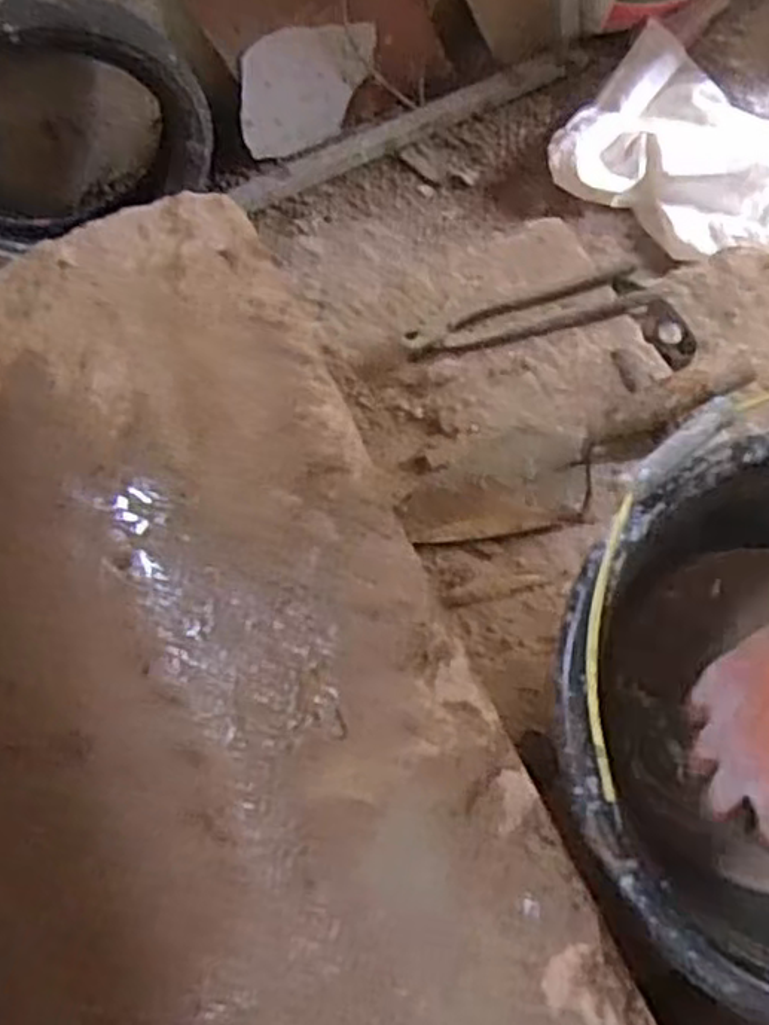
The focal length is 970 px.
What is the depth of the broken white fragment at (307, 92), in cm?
170.2
